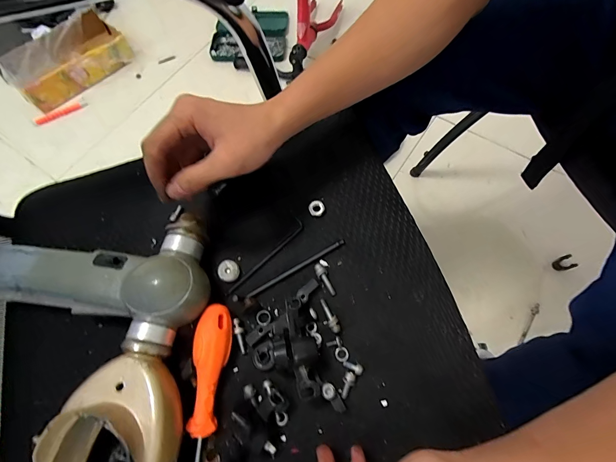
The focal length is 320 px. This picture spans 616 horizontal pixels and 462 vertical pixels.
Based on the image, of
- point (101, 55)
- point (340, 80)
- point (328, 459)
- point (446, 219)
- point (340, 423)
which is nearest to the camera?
point (328, 459)

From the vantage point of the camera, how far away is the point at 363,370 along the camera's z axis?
0.932 feet

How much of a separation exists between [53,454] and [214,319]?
0.14 metres

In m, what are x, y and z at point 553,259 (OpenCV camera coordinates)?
(0.593, 0.069, 0.777)

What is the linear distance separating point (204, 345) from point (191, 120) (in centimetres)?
19.1

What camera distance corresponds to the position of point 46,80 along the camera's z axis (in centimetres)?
96.5

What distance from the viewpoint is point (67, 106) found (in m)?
1.01

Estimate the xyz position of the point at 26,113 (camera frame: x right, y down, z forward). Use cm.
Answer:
(-88.5, -37.0, 101.3)

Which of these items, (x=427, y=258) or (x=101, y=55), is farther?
(x=101, y=55)

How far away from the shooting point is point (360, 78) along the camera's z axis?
30.8 cm

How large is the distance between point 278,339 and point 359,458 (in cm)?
10.6

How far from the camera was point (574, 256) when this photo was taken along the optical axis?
757 mm

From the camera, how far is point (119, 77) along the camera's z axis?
1.04 m

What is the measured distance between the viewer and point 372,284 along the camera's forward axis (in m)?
0.32

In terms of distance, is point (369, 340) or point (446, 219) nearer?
point (369, 340)

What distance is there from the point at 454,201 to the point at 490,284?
23.5 centimetres

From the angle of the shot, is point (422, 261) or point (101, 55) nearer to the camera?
point (422, 261)

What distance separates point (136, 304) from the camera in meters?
0.28

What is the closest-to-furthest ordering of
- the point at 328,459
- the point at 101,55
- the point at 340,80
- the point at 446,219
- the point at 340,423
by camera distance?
the point at 328,459 < the point at 340,423 < the point at 340,80 < the point at 446,219 < the point at 101,55

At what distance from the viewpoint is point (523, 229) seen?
0.83 meters

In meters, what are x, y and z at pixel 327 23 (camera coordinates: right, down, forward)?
(0.063, -0.675, 1.047)

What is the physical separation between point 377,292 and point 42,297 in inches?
12.73

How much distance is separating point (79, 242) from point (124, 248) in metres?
0.05
